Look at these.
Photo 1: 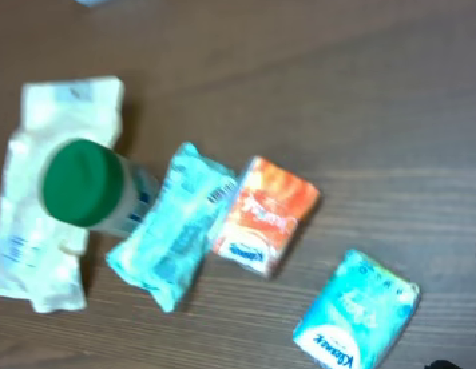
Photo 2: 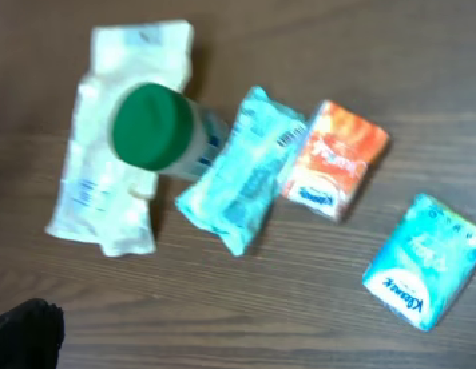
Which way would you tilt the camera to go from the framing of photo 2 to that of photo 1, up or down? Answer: up
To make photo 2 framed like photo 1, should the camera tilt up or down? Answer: up
